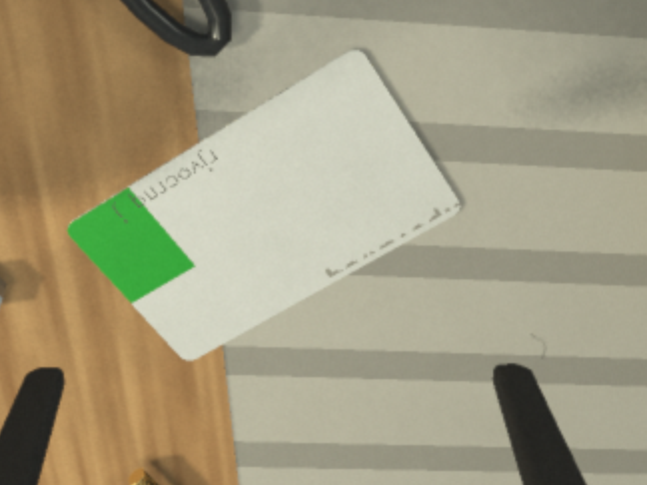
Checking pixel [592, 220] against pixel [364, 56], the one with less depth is pixel [364, 56].
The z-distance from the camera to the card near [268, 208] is 24.5 centimetres.
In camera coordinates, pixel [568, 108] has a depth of 24.1 centimetres.
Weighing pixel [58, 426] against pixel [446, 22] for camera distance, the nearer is pixel [446, 22].
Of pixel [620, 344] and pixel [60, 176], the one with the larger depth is pixel [620, 344].
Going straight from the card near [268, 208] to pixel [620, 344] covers 11.2 centimetres.
